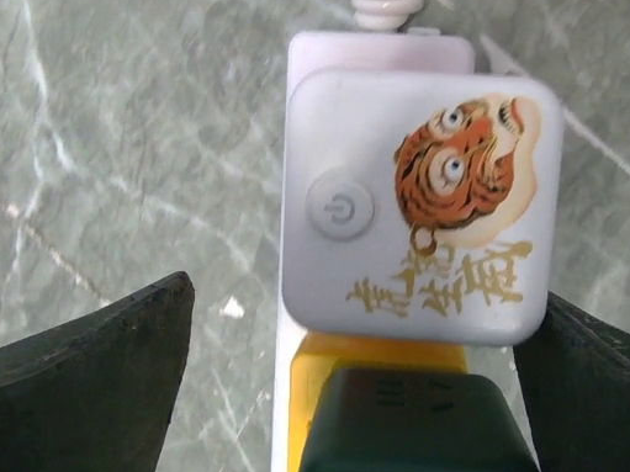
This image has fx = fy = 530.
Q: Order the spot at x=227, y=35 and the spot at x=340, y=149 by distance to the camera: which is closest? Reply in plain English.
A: Between the spot at x=227, y=35 and the spot at x=340, y=149, the one more in the foreground is the spot at x=340, y=149.
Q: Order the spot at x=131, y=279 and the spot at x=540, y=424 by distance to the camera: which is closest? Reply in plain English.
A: Between the spot at x=131, y=279 and the spot at x=540, y=424, the one more in the foreground is the spot at x=540, y=424.
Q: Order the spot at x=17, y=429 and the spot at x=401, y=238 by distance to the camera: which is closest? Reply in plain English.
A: Between the spot at x=17, y=429 and the spot at x=401, y=238, the one more in the foreground is the spot at x=17, y=429.
